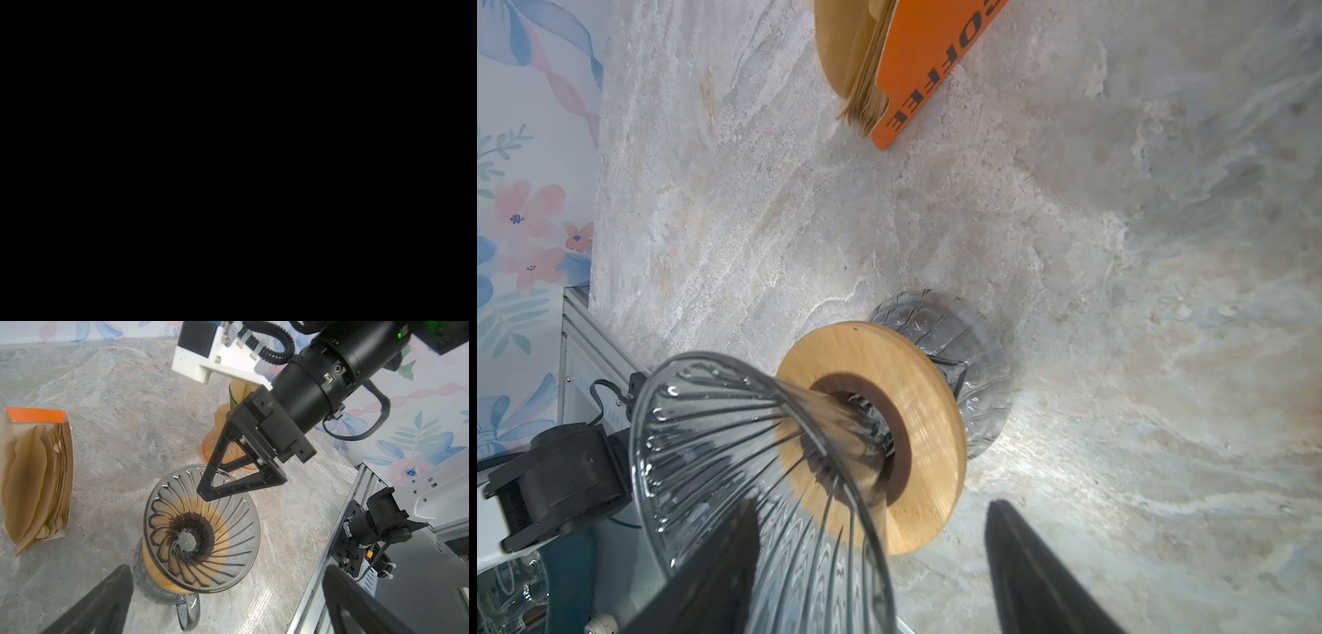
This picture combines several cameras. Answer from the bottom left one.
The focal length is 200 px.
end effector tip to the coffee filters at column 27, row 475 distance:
0.280 m
